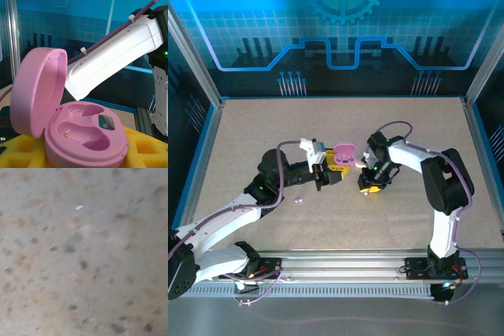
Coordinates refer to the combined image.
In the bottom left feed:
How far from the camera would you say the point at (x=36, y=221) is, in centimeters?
9.2 cm
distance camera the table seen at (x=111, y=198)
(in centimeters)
7.7 cm
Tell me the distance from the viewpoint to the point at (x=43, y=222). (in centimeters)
9.1 cm
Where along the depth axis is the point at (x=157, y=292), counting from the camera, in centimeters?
8.1 cm
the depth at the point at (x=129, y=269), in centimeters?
8.3 cm
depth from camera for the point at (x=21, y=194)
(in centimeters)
9.1 cm
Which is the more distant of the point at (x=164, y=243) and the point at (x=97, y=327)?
The point at (x=97, y=327)
